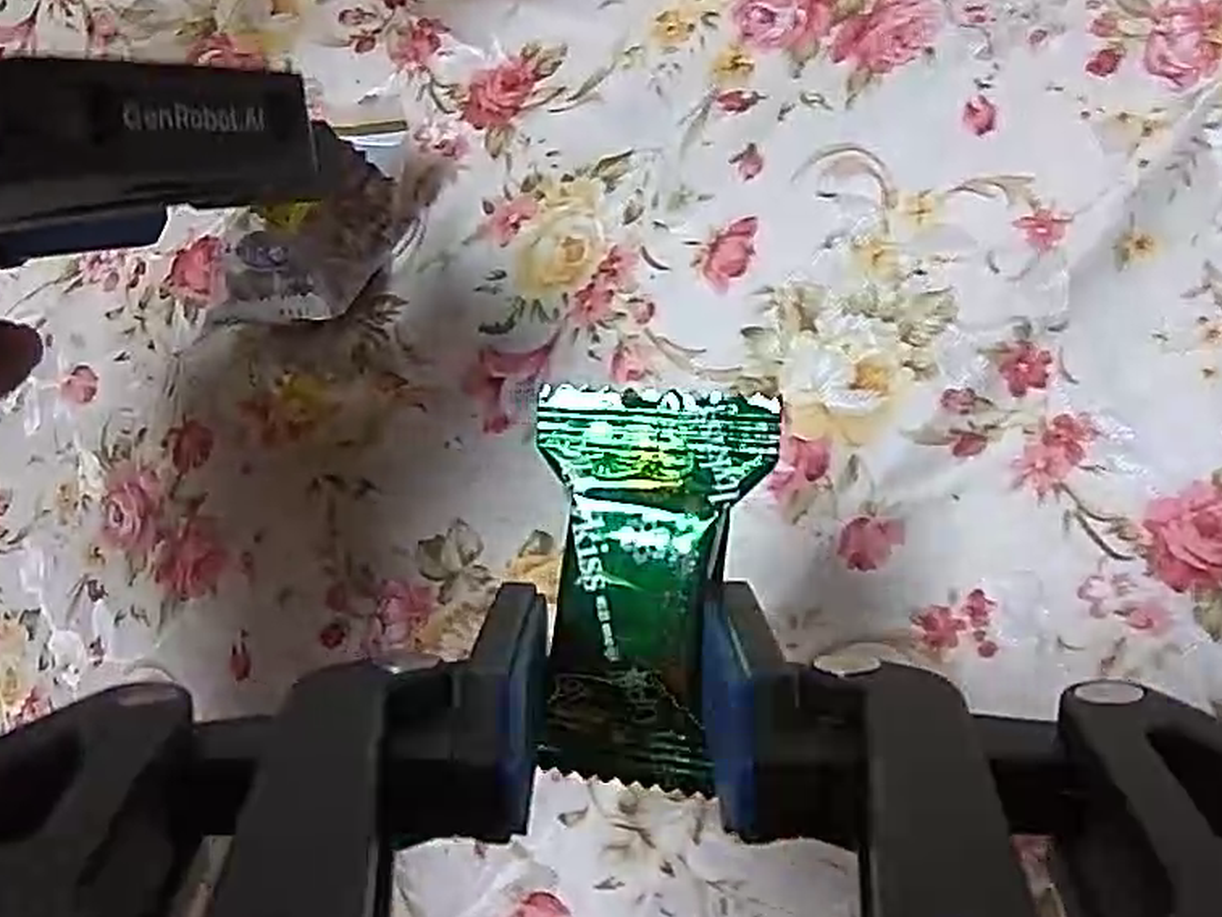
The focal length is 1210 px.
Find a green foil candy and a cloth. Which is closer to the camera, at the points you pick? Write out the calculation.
Green foil candy: pixel (657, 467), depth ~ 13.7 cm
Cloth: pixel (953, 108), depth ~ 27.6 cm
Comparison: 13.7 < 27.6
Closer to the camera: green foil candy
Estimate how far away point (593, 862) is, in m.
0.25
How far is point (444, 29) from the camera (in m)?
0.34
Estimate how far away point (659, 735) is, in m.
0.13
